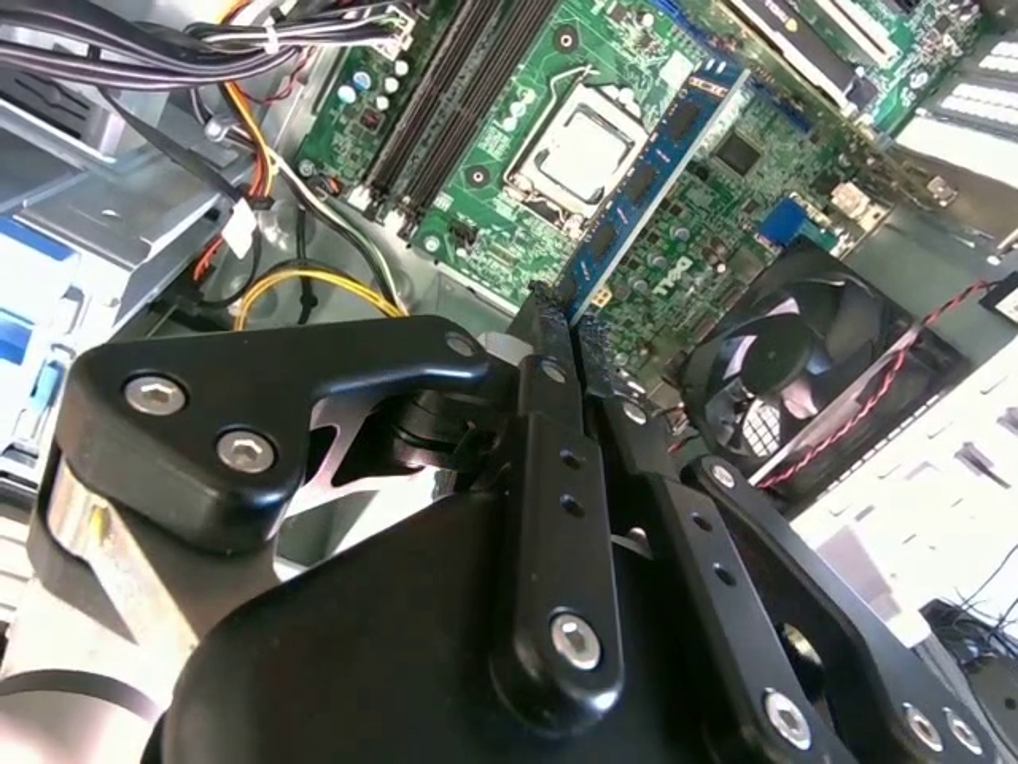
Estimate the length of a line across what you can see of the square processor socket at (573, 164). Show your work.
True size ≈ 5.5 cm
Edges: (548, 201), (615, 104)
Size in the image = √((615 - 548)² + (201 - 104)²) = 118 px
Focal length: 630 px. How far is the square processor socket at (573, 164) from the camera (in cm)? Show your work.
Distance = focal length · true size / size in the image = 630 · 5.5 / 118 = 29.4 cm
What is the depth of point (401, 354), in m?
0.101
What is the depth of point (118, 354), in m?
0.075
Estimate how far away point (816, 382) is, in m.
0.250
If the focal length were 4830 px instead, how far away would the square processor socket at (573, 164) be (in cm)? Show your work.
Distance = focal length · true size / size in the image = 4830 · 5.5 / 118 = 225.1 cm
